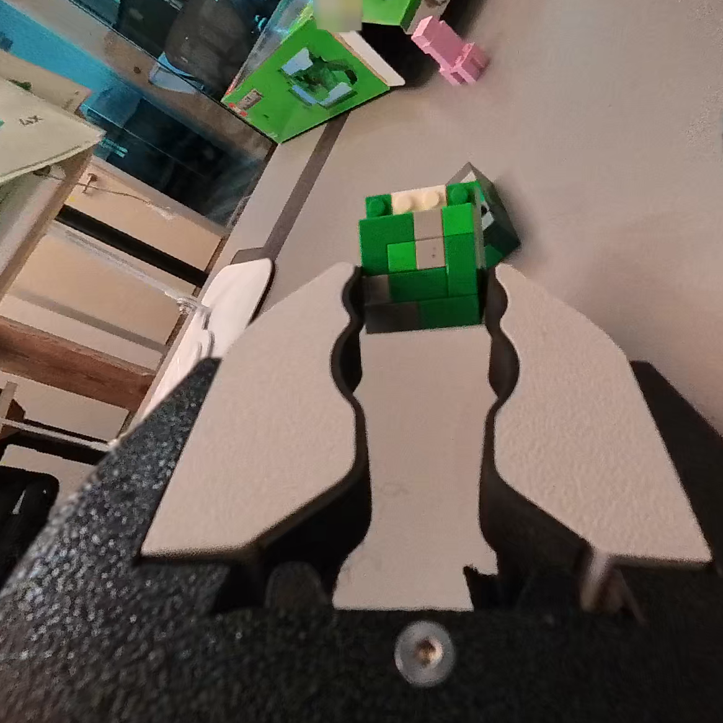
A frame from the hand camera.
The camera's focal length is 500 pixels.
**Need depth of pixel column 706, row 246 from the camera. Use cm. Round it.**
13

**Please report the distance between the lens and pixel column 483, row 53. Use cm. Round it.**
26

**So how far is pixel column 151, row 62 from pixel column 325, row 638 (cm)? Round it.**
417

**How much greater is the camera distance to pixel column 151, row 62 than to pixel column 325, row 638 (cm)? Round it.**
332

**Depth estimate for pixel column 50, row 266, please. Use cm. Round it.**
337

